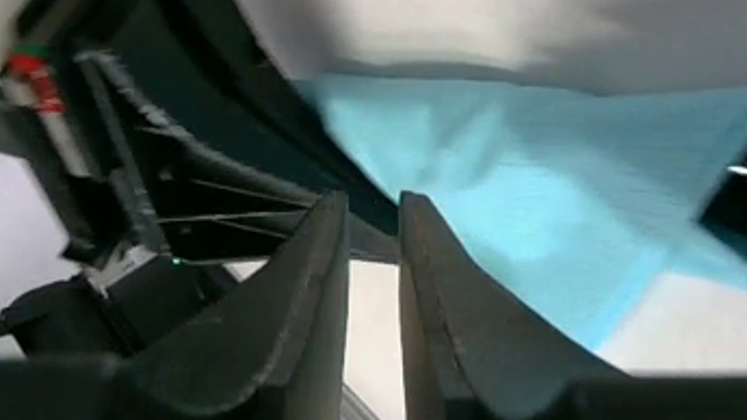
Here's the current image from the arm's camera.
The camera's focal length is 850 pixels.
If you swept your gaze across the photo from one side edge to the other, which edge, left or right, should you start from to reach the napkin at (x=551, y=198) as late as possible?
left

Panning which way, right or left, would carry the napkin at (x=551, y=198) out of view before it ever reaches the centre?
left

